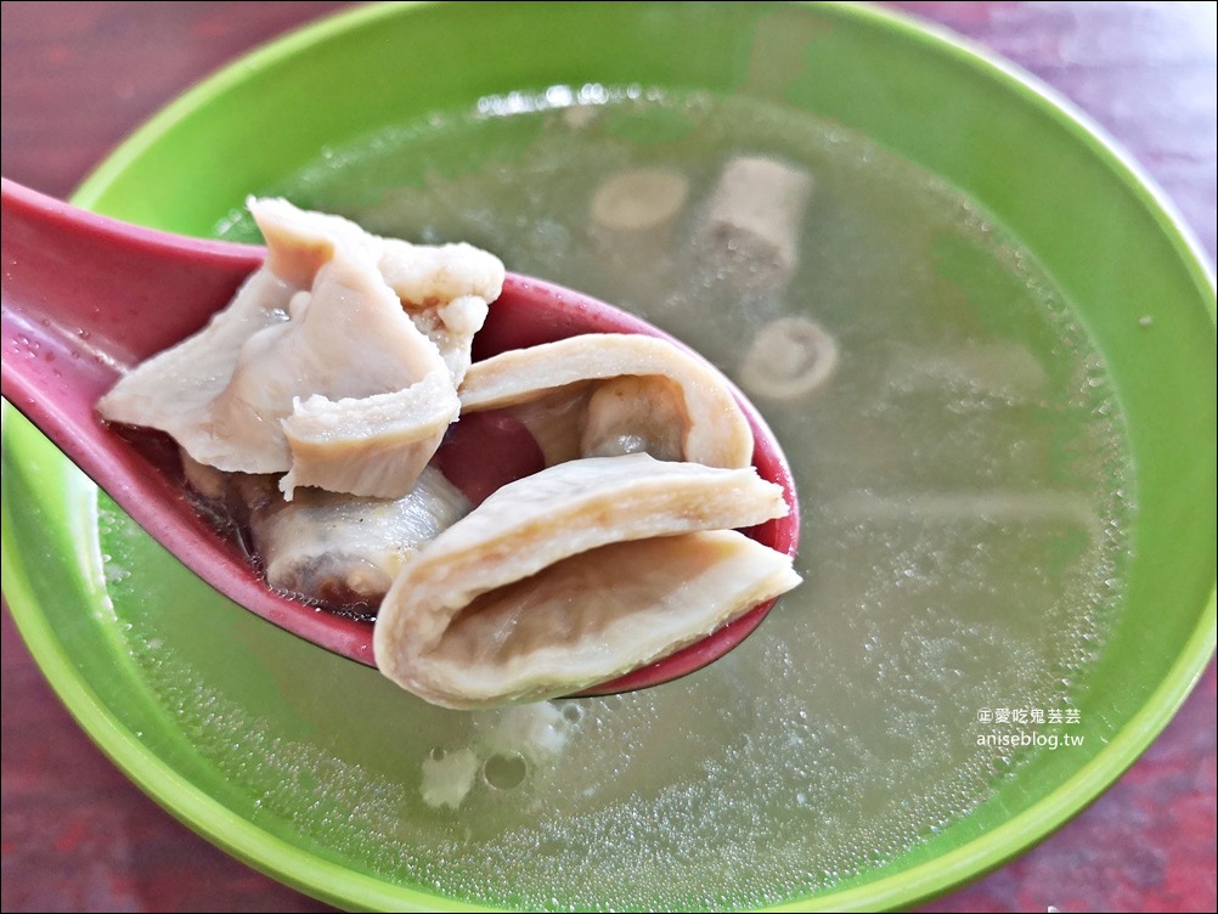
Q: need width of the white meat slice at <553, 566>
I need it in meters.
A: roughly 0.023 meters
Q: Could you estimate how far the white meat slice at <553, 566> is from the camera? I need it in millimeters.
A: roughly 145 millimeters
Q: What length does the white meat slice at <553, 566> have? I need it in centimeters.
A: roughly 4.5 centimeters
